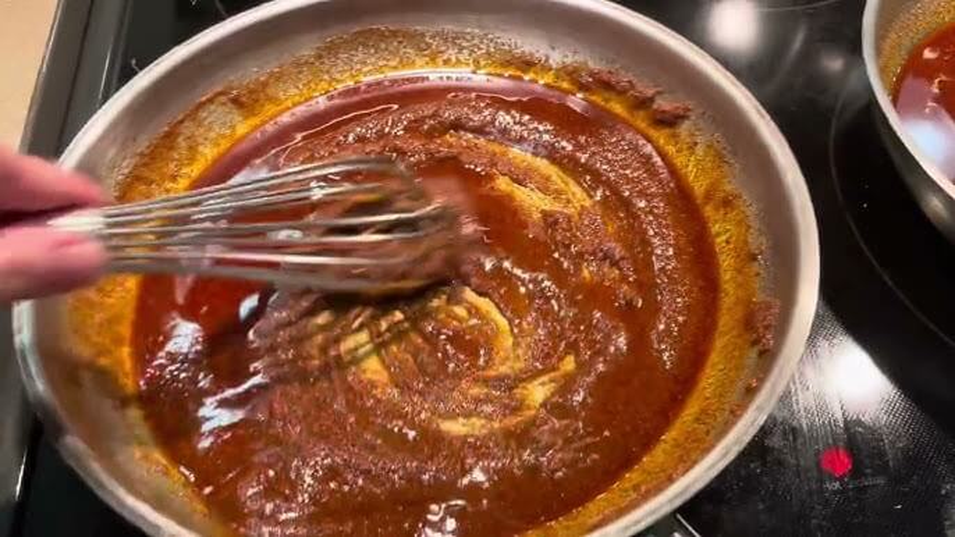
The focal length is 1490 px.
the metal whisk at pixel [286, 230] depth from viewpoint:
52 centimeters
